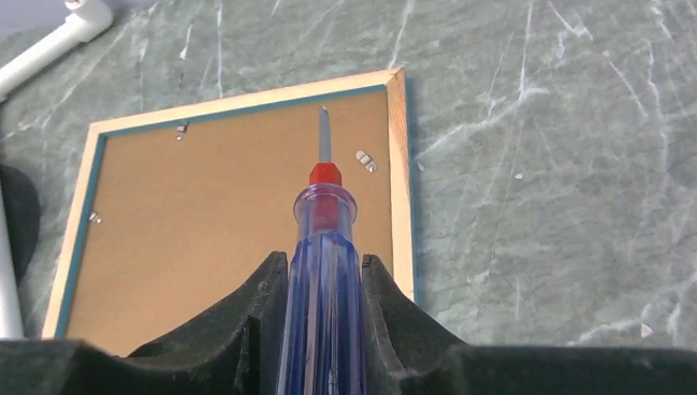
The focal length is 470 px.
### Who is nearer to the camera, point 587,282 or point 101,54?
Point 587,282

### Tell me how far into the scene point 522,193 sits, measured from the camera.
Around 355 millimeters

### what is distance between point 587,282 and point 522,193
Around 78 millimeters

